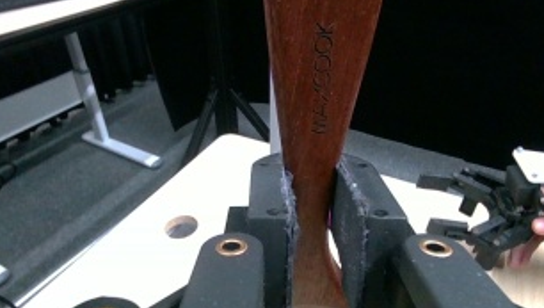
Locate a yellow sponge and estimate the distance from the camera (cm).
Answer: I can't tell, because I don't see any yellow sponge.
